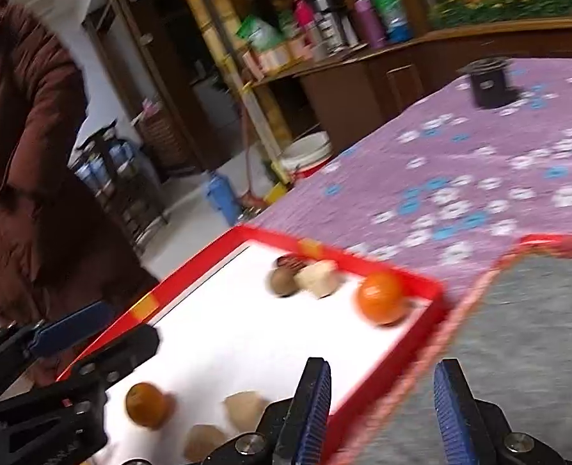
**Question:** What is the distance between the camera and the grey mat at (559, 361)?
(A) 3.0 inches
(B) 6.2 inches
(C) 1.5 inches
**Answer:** (B)

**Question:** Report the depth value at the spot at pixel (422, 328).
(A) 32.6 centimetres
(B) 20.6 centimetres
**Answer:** (B)

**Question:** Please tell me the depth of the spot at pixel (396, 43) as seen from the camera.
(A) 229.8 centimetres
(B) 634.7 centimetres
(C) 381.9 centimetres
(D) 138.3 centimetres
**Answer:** (D)

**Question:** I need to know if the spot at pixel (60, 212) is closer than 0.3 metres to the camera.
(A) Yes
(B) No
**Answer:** (B)

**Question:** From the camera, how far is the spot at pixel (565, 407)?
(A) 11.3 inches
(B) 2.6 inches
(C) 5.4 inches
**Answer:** (C)

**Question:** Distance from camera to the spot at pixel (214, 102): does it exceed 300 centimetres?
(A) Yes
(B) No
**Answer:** (A)

